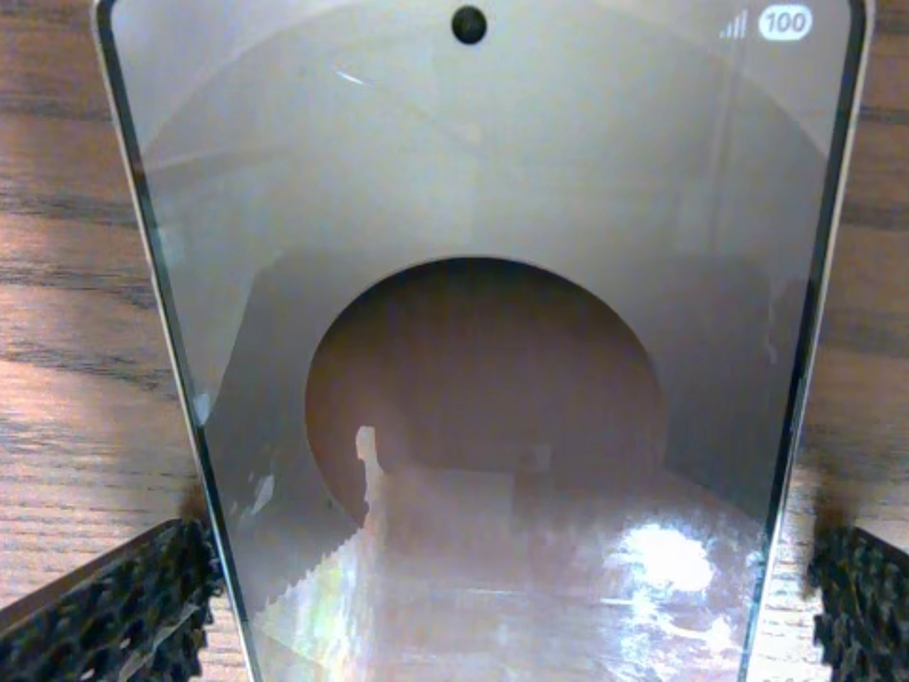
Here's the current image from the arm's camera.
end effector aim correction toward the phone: 0.4cm to the left; 5.6cm up
